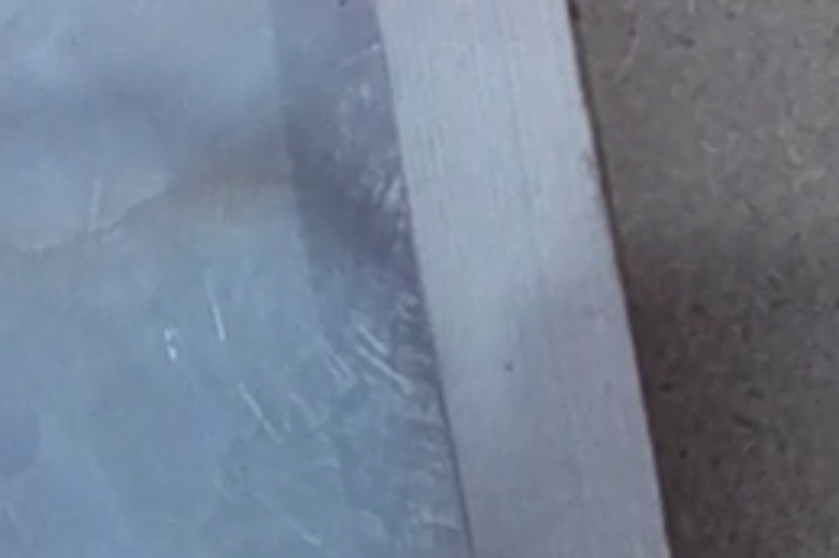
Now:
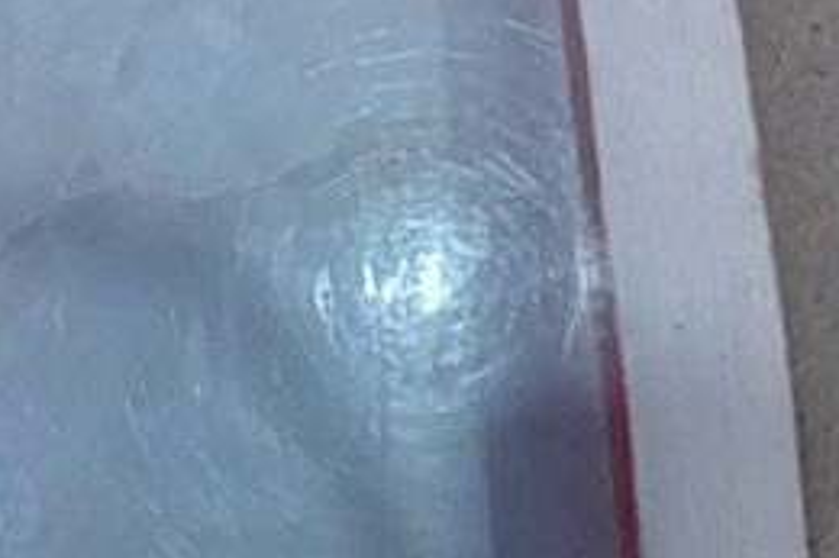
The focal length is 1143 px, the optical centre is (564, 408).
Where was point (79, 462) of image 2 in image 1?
out of view
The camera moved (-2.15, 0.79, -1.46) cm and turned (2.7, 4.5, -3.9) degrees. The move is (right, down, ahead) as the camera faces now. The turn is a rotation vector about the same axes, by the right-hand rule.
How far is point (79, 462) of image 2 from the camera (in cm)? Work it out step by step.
In image 1: out of view, so can't triangulate
Estimated depth: about 11.9 cm
